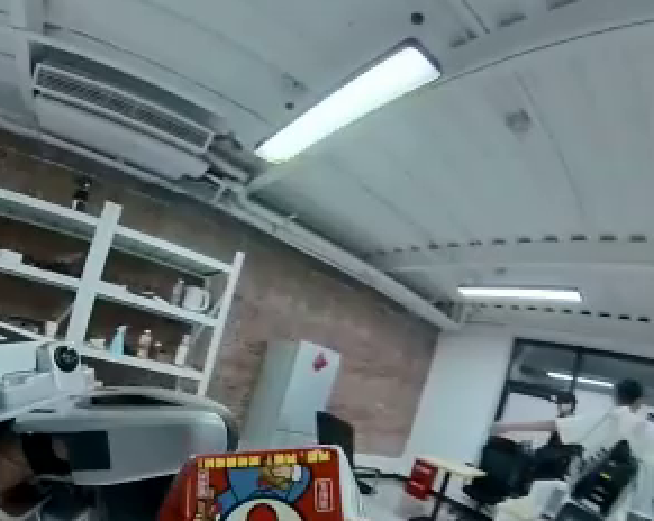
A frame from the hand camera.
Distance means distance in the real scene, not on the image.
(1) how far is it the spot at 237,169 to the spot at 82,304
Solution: Approx. 1.70 m
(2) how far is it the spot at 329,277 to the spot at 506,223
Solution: Approx. 1.93 m
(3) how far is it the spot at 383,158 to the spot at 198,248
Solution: Approx. 1.73 m
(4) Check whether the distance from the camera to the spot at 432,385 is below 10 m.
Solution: Yes
